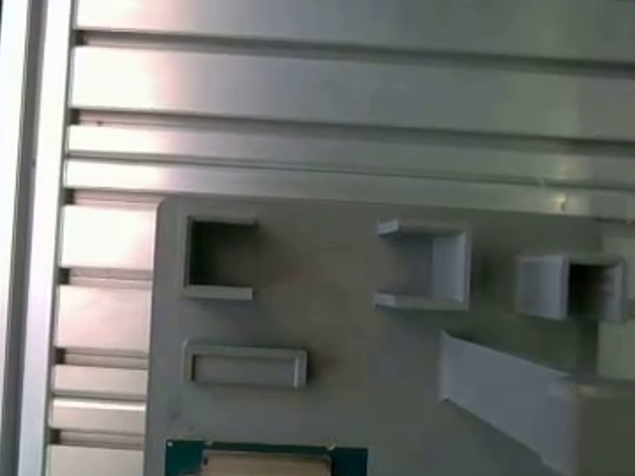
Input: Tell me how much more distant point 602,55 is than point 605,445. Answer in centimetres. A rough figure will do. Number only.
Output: 16
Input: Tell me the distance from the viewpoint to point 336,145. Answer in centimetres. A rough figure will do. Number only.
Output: 35
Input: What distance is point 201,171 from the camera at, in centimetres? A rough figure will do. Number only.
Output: 35
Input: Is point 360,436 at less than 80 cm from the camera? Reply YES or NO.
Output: YES
